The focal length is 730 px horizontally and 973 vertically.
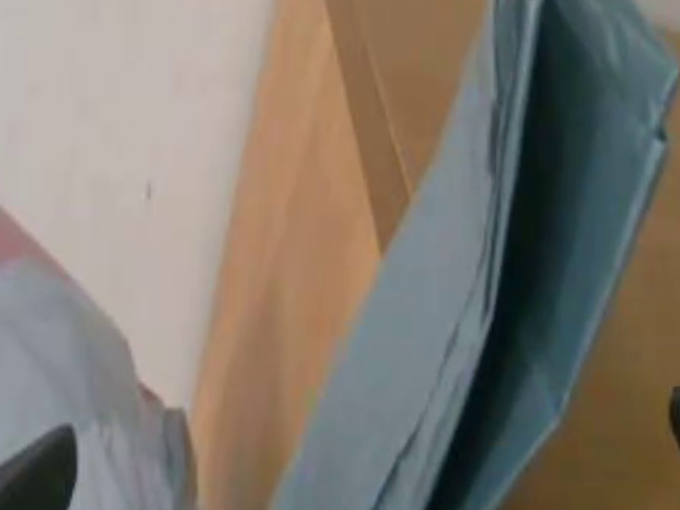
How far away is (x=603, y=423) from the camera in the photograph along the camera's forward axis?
176mm

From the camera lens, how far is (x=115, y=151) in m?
0.44

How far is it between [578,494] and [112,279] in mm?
379

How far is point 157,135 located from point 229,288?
0.08 meters

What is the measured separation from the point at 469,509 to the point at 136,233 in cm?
37.6

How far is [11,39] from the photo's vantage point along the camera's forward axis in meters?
0.40

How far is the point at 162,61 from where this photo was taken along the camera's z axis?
422 mm

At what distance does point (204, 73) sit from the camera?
430 mm

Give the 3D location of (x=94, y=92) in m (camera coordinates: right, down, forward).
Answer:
(-0.141, -0.069, 0.423)

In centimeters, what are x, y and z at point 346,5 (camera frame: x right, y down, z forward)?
(0.2, -7.6, 31.1)

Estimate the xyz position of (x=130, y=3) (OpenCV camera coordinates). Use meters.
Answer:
(-0.114, -0.102, 0.407)

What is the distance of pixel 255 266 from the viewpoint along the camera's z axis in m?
0.36

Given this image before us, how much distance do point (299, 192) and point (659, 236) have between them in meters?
0.13

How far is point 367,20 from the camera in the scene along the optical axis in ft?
1.01

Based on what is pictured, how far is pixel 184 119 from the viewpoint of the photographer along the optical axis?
439 millimetres

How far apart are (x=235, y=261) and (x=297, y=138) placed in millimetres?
113

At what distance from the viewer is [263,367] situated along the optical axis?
312 millimetres
